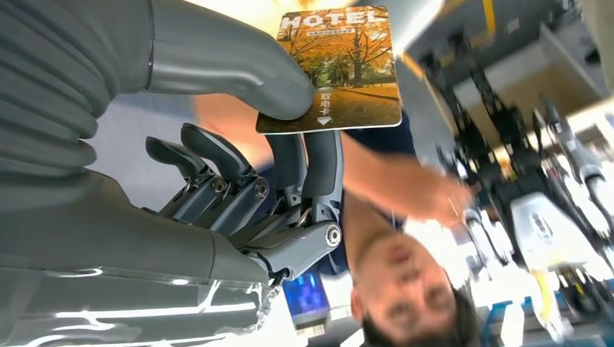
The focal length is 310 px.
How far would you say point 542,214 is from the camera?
59.78 inches

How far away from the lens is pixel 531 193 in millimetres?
1621

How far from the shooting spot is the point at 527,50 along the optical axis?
2711mm

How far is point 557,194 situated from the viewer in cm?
157.7

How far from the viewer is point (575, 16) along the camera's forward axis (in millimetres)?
2330

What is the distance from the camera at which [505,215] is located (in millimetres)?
1635

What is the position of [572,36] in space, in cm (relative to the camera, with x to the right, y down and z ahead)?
(202.2, -107.4, 234.7)

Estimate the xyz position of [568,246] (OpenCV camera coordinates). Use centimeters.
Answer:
(122.9, 32.5, 144.4)

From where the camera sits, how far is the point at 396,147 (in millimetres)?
750

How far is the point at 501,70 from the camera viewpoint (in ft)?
9.196

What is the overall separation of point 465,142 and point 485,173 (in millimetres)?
281

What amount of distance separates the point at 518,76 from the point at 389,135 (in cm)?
272.3

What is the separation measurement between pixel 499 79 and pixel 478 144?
1.316 meters

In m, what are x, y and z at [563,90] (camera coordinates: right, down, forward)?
(2.158, -0.736, 2.585)

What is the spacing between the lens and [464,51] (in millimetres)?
1980
